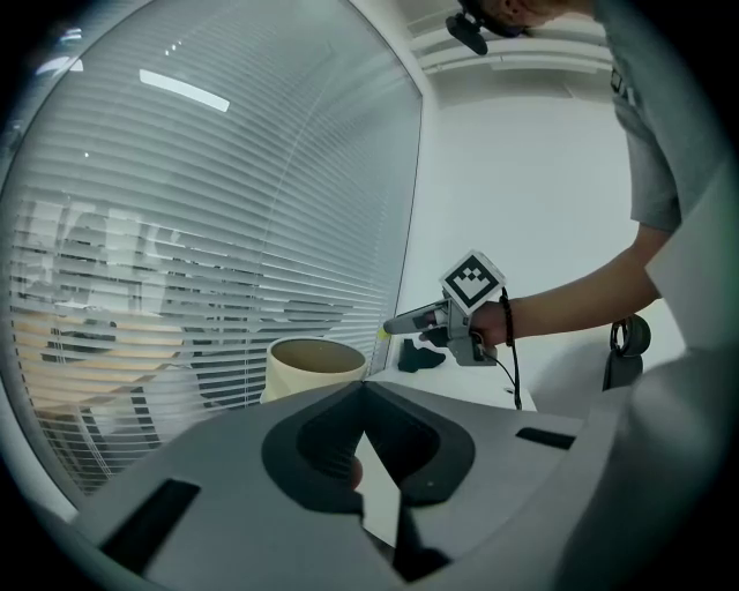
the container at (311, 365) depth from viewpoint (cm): 36.4
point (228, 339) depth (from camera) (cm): 27.9
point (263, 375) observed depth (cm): 34.6
